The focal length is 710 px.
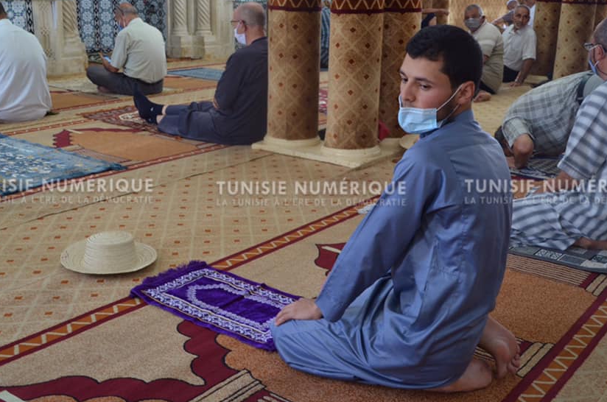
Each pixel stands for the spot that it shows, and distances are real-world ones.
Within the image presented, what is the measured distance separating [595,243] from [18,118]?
409cm

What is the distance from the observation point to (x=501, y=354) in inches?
76.9

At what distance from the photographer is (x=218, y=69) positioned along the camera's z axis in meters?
8.49

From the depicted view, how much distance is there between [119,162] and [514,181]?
234 cm

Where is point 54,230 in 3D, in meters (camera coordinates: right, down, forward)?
(-1.10, 0.13, 3.12)

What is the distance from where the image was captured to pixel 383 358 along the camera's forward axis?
1.83 m

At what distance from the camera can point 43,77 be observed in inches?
206

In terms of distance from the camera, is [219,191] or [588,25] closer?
[219,191]

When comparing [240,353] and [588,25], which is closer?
[240,353]

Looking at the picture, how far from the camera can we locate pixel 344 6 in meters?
4.13

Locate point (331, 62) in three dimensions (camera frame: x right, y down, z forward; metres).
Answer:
(0.17, -0.85, 4.29)

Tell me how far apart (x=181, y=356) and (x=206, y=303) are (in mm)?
343

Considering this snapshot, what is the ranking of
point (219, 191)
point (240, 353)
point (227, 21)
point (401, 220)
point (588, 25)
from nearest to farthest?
point (401, 220), point (240, 353), point (219, 191), point (588, 25), point (227, 21)

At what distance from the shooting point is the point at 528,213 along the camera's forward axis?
3002 mm

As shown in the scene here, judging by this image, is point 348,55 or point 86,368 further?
point 348,55

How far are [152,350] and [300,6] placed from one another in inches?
112

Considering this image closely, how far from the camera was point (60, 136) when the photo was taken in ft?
15.8

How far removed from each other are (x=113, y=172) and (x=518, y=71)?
5546 millimetres

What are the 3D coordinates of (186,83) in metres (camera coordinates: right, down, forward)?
(-1.21, -1.21, 7.25)

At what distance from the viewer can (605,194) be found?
112 inches

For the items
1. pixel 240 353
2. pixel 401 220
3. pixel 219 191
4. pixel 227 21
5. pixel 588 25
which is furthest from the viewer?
pixel 227 21

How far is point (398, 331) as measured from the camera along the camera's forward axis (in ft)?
5.92

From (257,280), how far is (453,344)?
1014mm
